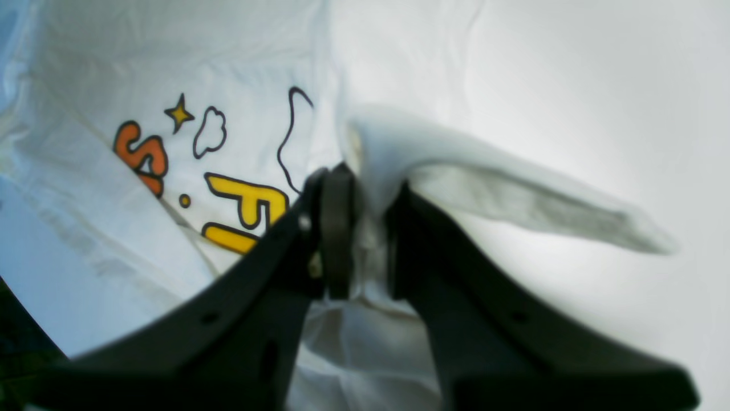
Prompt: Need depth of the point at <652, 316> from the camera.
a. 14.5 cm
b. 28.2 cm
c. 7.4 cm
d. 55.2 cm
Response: a

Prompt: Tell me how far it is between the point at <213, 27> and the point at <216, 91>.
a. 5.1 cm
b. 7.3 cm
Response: a

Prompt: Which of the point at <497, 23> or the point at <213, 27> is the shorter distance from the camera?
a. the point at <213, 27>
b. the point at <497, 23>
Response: b

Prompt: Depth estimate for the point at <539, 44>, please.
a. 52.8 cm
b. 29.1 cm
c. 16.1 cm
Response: c

